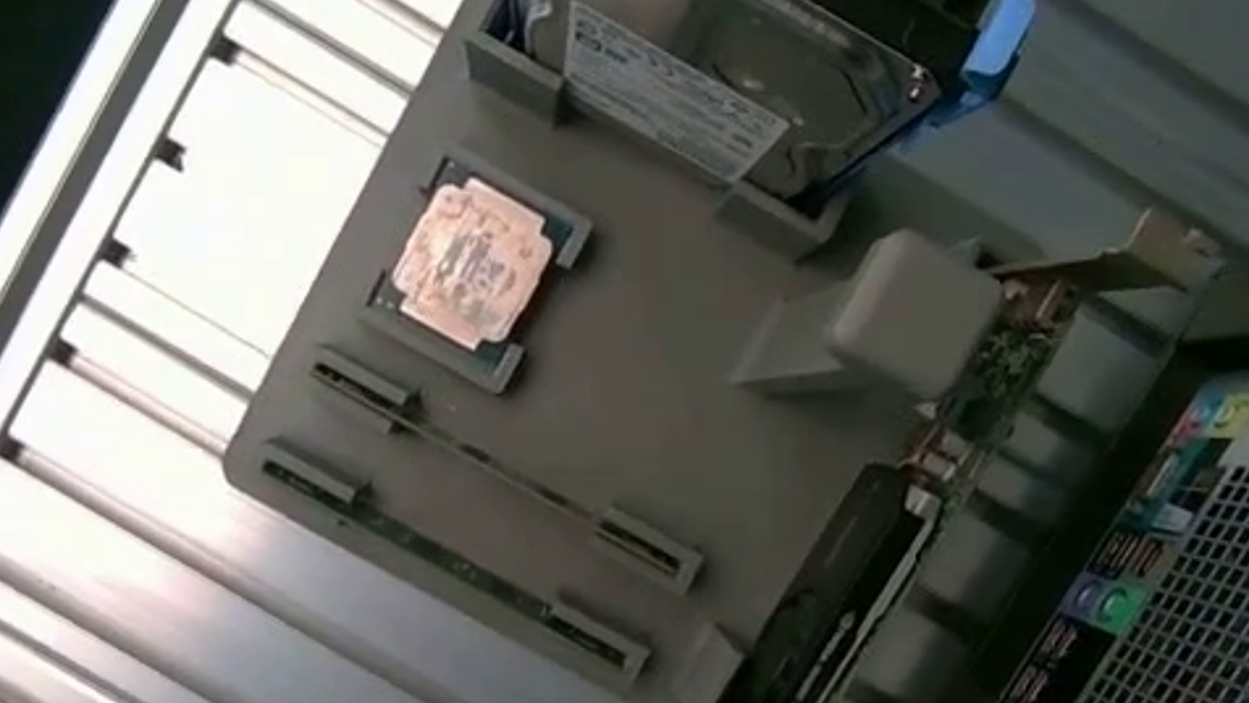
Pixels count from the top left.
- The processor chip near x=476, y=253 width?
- 0.043 m or so.
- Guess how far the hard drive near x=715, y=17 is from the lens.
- About 0.218 m from the camera.
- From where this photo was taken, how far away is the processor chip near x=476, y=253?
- About 0.337 m.
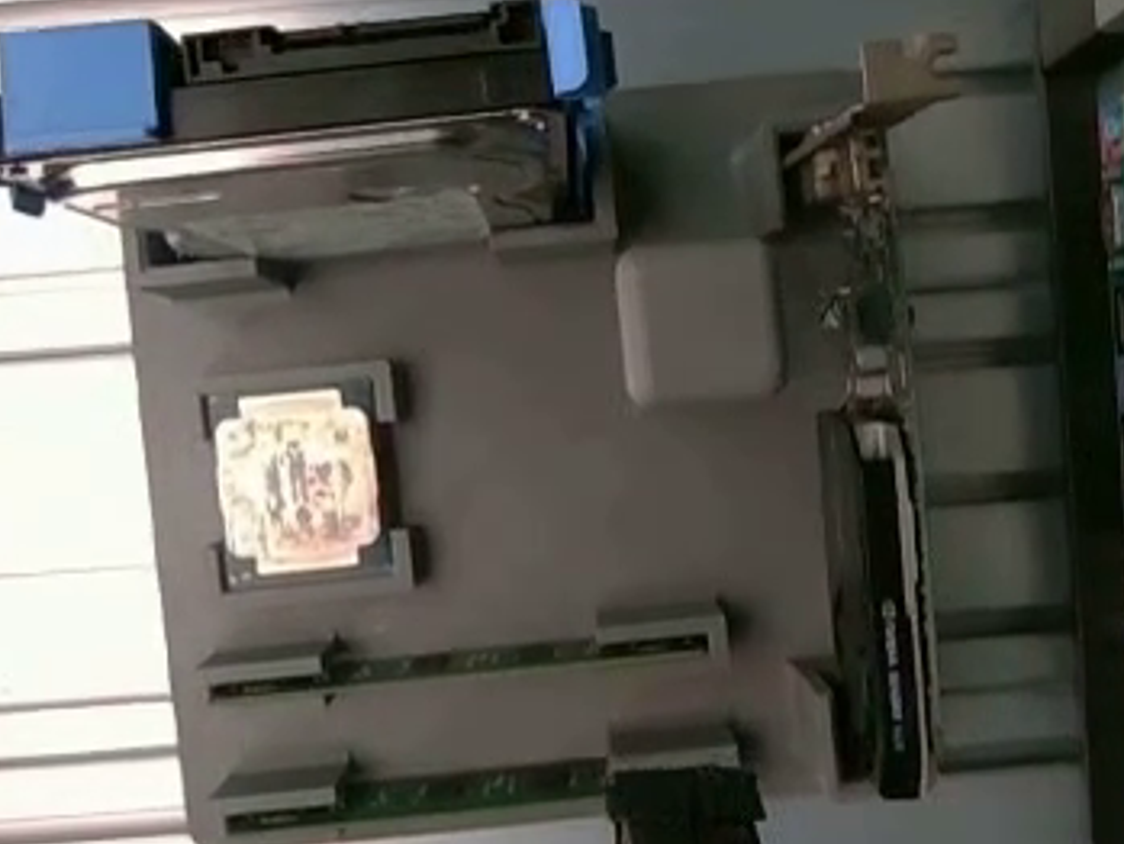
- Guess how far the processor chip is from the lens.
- About 0.349 m from the camera.
